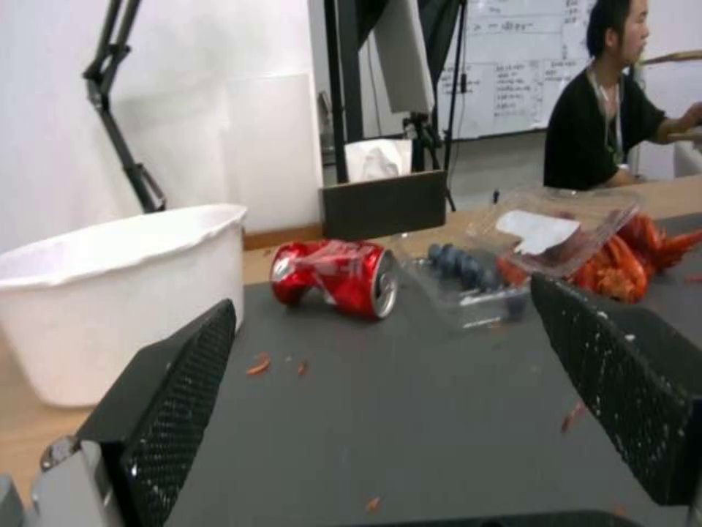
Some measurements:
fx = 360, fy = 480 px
[request] Between the surface at (386, 282) and the surface at (44, 28), how far is it, in mm? Tell me briefly.
[reply] Straight line: 692mm.
[request] Estimate the camera's range to the surface at (611, 314). Measure in mm. Tell me briefly.
[reply] The surface at (611, 314) sits about 87mm away.
[request] Give me the depth of the surface at (44, 28). Measure in mm. Tell me briefly.
[reply] The depth is 606mm.
[request] Ranking the surface at (629, 365) and the surface at (466, 129) by distance from the camera, which comes out farther? Tell me briefly.
[reply] It would be the surface at (466, 129).
[request] What's the distance between the surface at (538, 442) and the surface at (278, 110), in mm? Tell me briefly.
[reply] They're about 573mm apart.
[request] Give me the depth of the surface at (538, 442). Measure in mm. Tell me briefly.
[reply] The surface at (538, 442) sits about 201mm away.
[request] I'd like to know the distance between the surface at (629, 365) and the surface at (611, 314). Measure in mm. Tell me briefly.
[reply] About 13mm apart.
